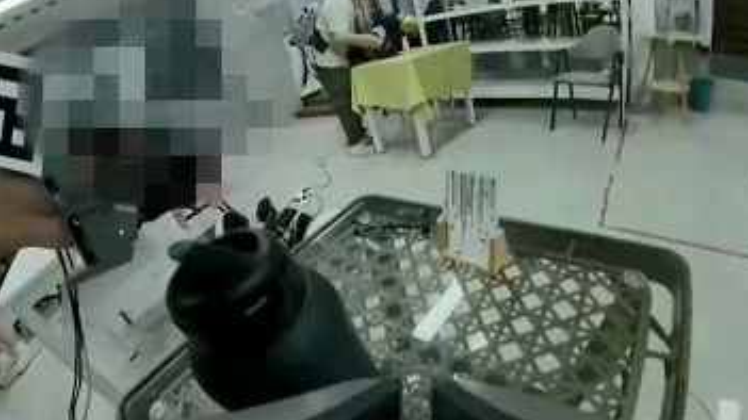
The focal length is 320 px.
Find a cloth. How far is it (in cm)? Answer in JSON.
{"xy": [418, 75], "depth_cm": 206.2}
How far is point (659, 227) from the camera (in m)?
1.29
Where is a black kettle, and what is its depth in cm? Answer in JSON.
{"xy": [267, 325], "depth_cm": 19.3}
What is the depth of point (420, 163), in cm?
236.3
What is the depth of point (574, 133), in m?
2.28
